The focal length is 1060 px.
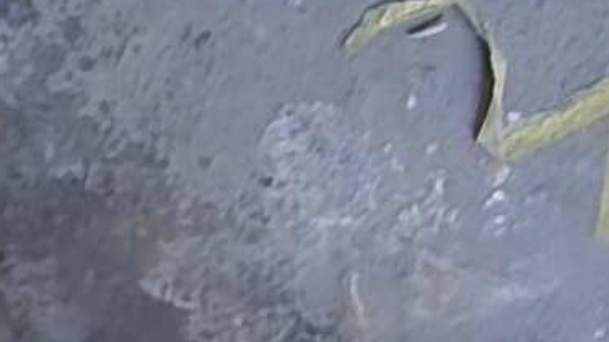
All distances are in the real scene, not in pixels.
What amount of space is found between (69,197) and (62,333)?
0.295ft

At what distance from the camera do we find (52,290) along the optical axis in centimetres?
70.9

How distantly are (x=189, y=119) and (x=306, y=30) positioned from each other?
94 millimetres

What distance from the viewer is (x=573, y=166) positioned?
647 mm

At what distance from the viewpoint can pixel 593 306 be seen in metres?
0.656

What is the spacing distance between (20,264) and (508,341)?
1.051 ft

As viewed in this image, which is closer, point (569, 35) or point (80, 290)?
point (569, 35)

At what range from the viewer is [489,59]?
638 mm

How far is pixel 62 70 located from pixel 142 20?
0.062 meters

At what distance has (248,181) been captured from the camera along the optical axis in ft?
2.227

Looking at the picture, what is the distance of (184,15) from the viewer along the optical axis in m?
0.675

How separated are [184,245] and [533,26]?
26.0 centimetres

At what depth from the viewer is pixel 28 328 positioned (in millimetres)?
714

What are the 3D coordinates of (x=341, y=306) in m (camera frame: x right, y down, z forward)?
(0.023, 0.087, 0.680)

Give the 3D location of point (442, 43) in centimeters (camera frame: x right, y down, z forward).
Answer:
(8.4, -7.9, 64.9)

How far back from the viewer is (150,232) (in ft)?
2.277

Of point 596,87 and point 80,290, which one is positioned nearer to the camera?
point 596,87

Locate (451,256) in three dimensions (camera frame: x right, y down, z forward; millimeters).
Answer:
(93, 54, 666)

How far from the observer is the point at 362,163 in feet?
2.188

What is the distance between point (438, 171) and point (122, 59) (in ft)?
0.695
